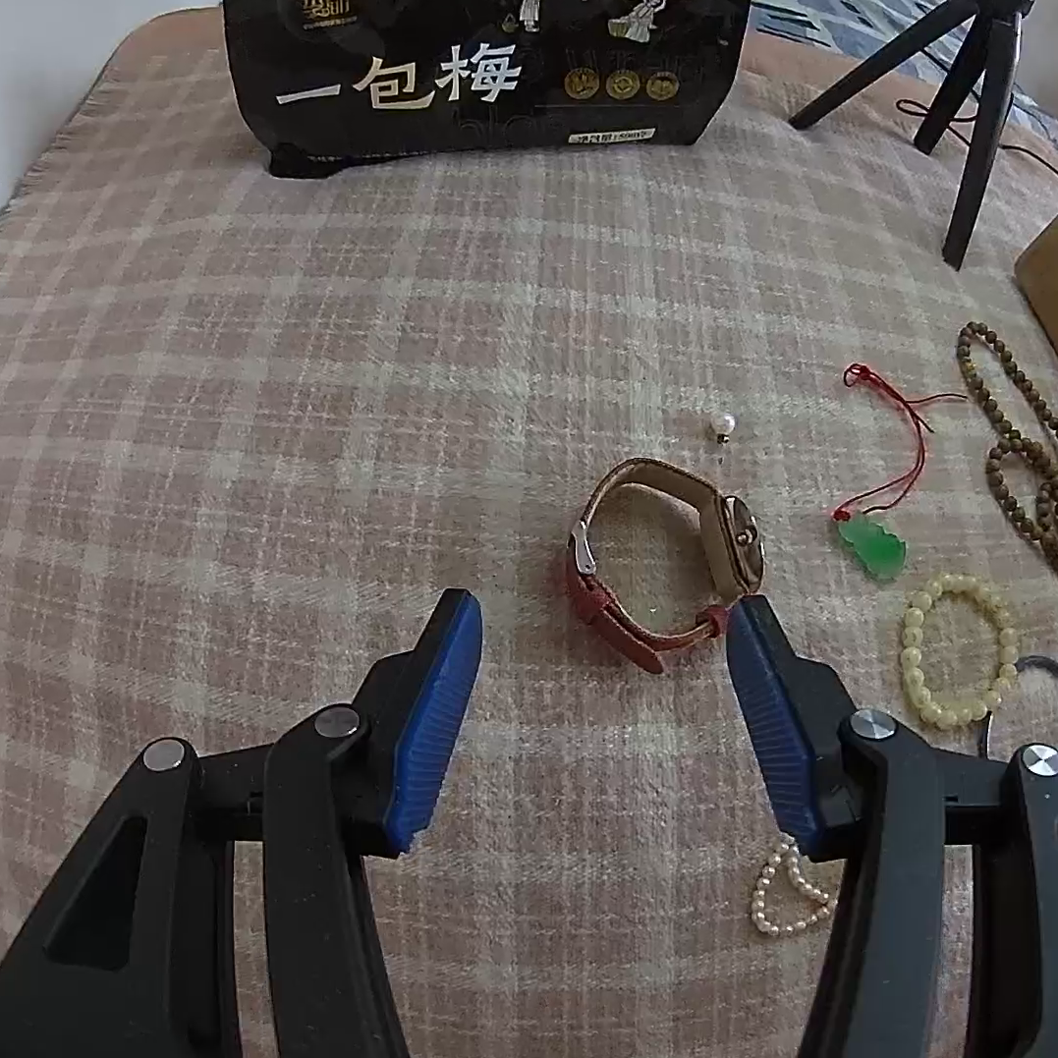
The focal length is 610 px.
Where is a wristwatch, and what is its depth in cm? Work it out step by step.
Location: (730, 535)
Endpoints: (599, 634), (716, 488)
Size in the image = √((716 − 599)² + (634 − 488)²) = 187 px
Actual size ≈ 5.7 cm
Distance = focal length × actual size / size in the image = 610 × 5.7 / 187 = 18.6 cm
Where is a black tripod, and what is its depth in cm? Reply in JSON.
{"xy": [997, 8], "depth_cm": 20.3}
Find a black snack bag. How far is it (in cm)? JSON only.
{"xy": [418, 12], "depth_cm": 19.6}
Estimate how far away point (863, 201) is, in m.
0.304
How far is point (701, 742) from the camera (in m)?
0.167
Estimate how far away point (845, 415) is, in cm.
22.9
